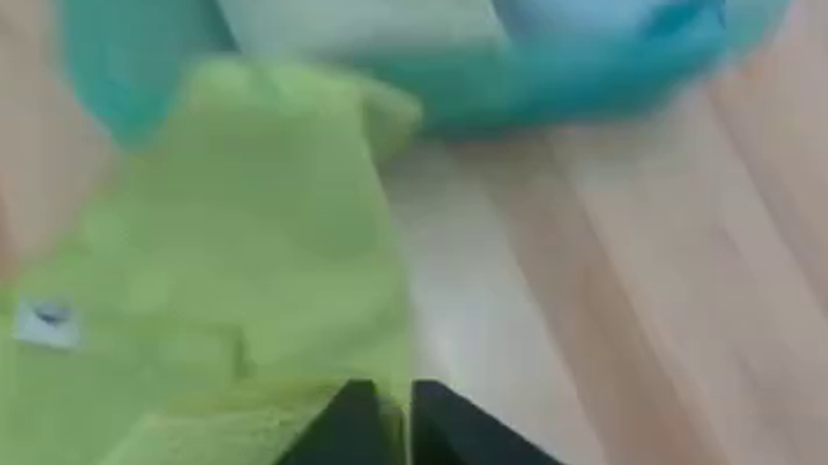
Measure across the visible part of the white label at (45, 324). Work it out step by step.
Physical size: about 2.2 cm
Edge pixels: (15, 324), (75, 324)
Size in the image = 75 - 15 = 60 px
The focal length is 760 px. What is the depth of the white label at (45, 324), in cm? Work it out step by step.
Depth = focal length * physical size / size in the image = 760 * 2.2 / 60 = 27.9 cm
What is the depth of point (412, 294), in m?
0.287
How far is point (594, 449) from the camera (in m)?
0.271
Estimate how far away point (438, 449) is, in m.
0.085
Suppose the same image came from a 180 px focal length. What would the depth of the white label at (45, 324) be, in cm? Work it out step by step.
Depth = focal length * physical size / size in the image = 180 * 2.2 / 60 = 6.6 cm
